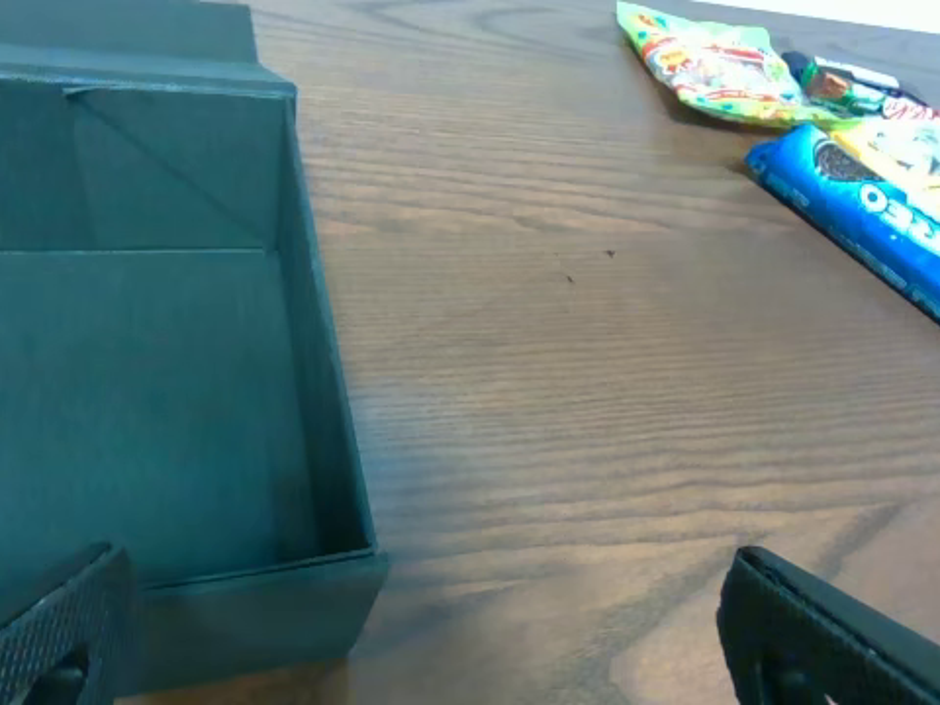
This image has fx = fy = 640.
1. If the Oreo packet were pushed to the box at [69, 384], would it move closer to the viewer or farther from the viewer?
closer
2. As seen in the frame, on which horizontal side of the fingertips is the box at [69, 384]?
left
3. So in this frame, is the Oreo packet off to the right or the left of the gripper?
right
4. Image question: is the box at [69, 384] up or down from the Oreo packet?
down
